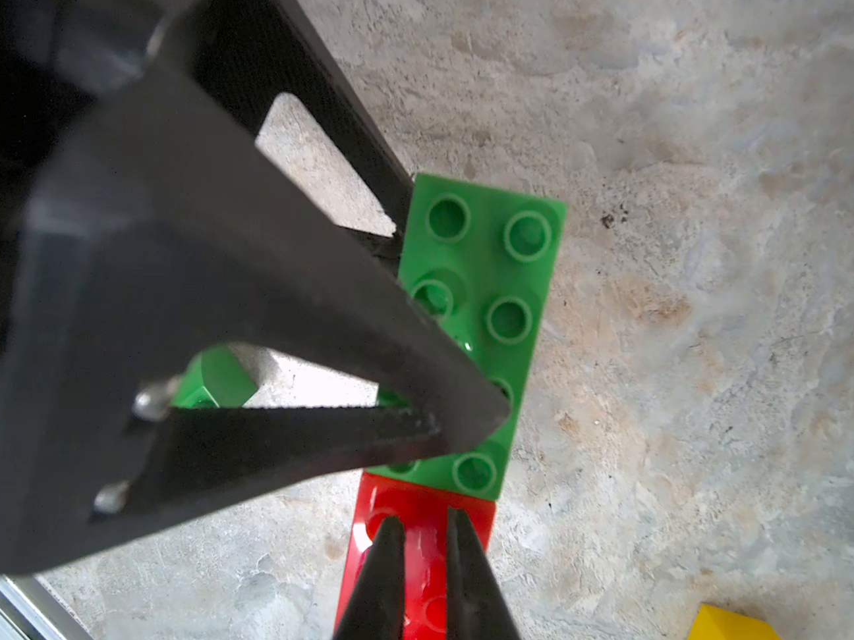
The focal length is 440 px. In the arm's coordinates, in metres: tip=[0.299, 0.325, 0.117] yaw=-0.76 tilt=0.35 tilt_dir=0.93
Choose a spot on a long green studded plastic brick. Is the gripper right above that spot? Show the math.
Long green studded plastic brick: at (484, 235)
Where the gripper would land: (423, 505)
Offset right in the picture: about 0.012 m
Offset up in the picture: about 0.060 m
Picture right, in the arm's axes = (cos(yaw), sin(yaw)) = (cos(-0.76), sin(-0.76)) = (0.725, -0.689)
Picture up, in the arm's axes = (-sin(yaw), cos(yaw)) = (0.689, 0.725)
Move = offset right * picture right + offset up * picture up = 0.012 * (0.725, -0.689) + 0.060 * (0.689, 0.725) = (0.050, 0.035) m
Target = tip + move = (0.299, 0.325) + (0.050, 0.035) = (0.349, 0.360) m
Distance to move = sqrt(0.050^2 + 0.035^2) = 0.061 m
Lined up (within 0.02 m)? 0.061 >= 0.02, so no
